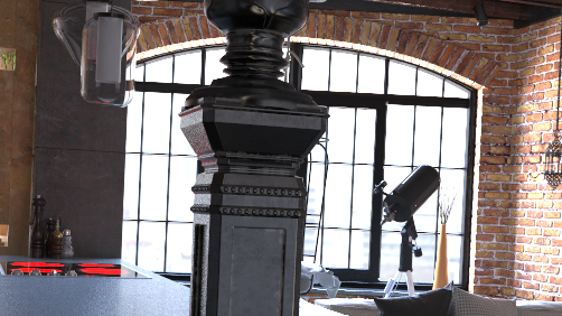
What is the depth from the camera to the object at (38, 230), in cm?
444.3
